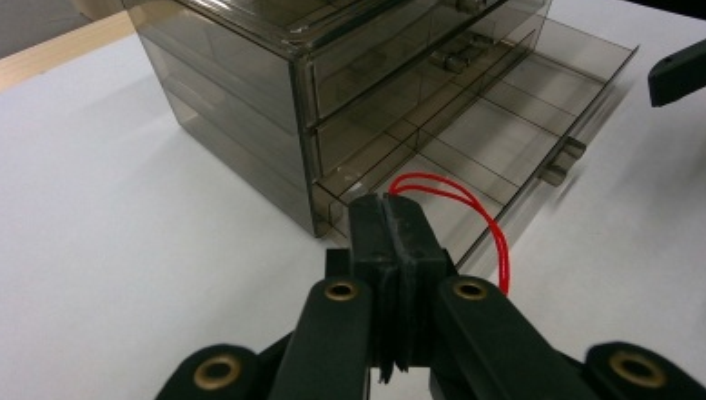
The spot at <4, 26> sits 152 centimetres from the camera.
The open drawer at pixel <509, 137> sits 25 centimetres from the camera.
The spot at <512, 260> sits 20 centimetres from the camera.
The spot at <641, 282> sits 19 centimetres from the camera.
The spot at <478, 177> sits 23 centimetres from the camera.
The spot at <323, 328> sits 6 centimetres from the camera.
